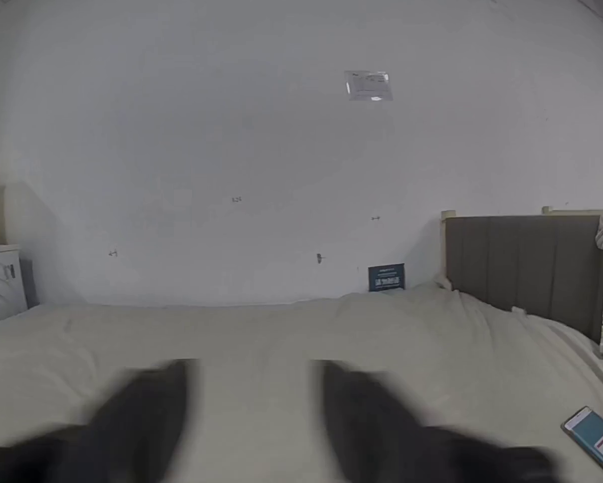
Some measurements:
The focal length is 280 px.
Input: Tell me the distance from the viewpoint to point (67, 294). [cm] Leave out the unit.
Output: 115.4
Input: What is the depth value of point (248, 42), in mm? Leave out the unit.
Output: 1156
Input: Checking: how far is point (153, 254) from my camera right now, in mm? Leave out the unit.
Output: 1181
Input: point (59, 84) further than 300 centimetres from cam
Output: No.
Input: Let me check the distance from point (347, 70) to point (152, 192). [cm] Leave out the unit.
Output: 108.6
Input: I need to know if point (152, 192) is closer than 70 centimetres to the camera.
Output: No.
